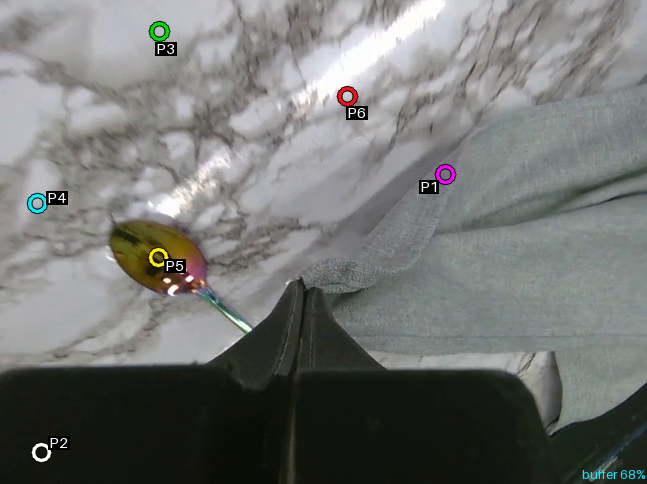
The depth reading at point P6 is 273 millimetres.
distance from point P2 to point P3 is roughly 273 millimetres
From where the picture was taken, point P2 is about 29 millimetres away.
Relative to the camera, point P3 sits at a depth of 242 millimetres.
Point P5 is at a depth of 236 millimetres.
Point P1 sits 242 millimetres from the camera.
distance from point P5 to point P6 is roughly 164 millimetres
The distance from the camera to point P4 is 244 millimetres.
